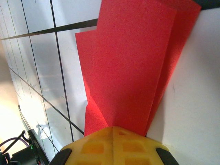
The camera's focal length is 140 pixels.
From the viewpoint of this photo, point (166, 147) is 6.5 centimetres away.
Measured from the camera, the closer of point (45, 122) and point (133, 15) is point (133, 15).
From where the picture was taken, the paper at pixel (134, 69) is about 6.8 centimetres away.
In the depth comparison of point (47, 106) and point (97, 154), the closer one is point (97, 154).
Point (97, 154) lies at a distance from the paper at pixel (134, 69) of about 4.4 centimetres.
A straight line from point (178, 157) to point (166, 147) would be 0.6 centimetres long.
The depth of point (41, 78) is 20.7 centimetres.
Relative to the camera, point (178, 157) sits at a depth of 6.2 centimetres.
